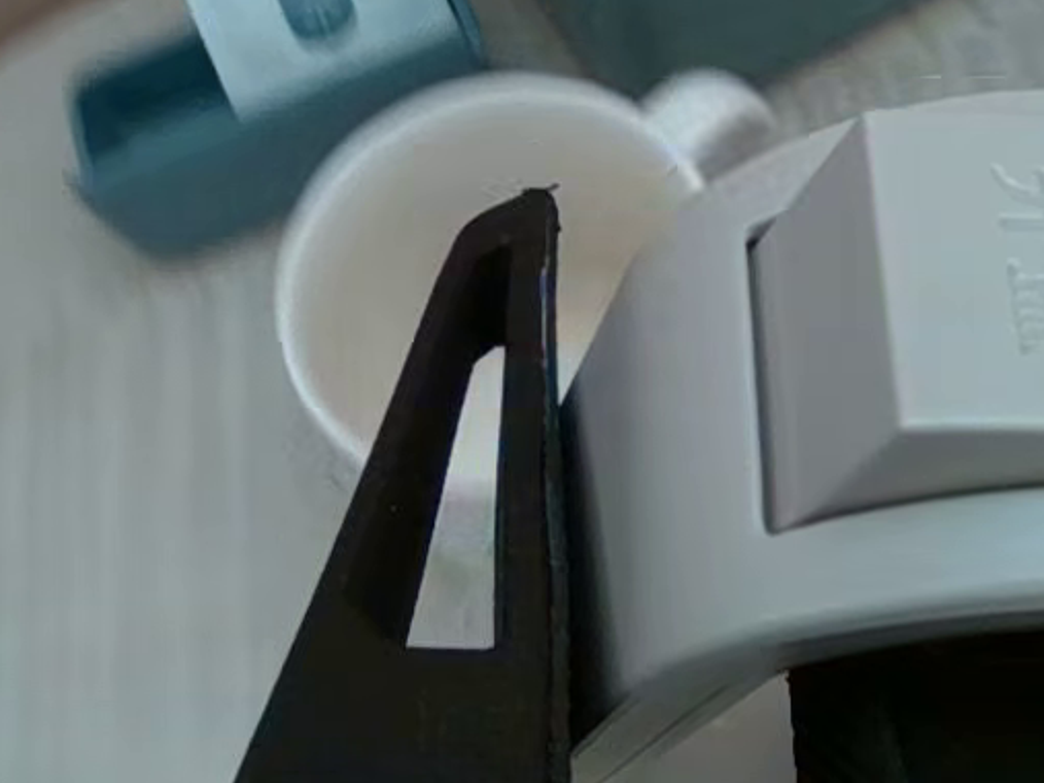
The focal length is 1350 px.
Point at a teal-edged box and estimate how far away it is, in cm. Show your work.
Pixel: (192, 172)
Edge pixels: (72, 184), (478, 36)
Size in the image = √((478 − 72)² + (184 − 36)²) = 432 px
True size ≈ 12.1 cm
Depth = focal length × true size / size in the image = 1350 × 12.1 / 432 = 37.8 cm
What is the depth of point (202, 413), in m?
0.40
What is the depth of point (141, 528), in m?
0.38
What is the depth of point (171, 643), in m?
0.37
